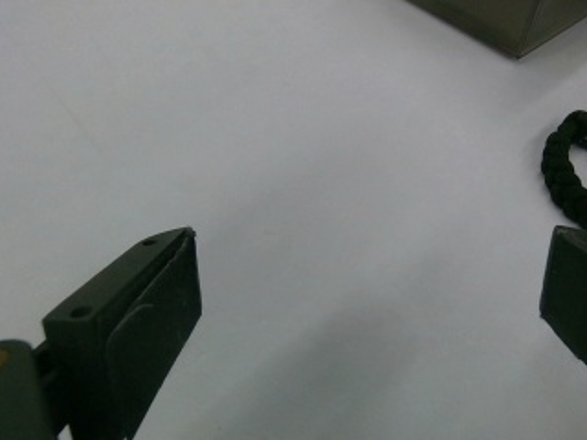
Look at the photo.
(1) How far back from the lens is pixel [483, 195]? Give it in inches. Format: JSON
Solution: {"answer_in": 6.4}
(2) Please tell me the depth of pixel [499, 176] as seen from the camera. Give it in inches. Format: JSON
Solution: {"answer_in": 6.5}
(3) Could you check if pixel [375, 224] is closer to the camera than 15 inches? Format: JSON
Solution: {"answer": true}
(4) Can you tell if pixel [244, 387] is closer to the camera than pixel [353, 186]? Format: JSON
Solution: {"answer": true}
